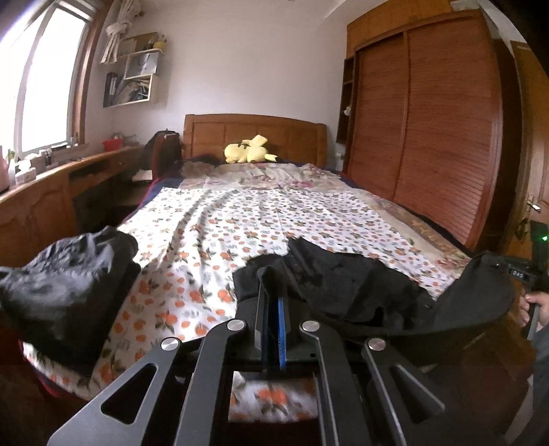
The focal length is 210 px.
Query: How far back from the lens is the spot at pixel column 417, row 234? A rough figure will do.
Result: roughly 794 mm
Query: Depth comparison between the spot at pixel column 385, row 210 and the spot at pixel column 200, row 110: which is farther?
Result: the spot at pixel column 200, row 110
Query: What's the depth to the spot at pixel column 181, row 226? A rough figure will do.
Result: roughly 713 mm
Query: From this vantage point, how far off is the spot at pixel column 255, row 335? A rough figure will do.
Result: roughly 74 mm
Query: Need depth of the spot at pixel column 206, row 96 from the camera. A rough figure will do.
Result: roughly 1762 mm
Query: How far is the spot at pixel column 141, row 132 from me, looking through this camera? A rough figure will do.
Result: roughly 1755 mm
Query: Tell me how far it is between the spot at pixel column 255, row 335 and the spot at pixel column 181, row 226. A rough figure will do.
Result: roughly 719 mm
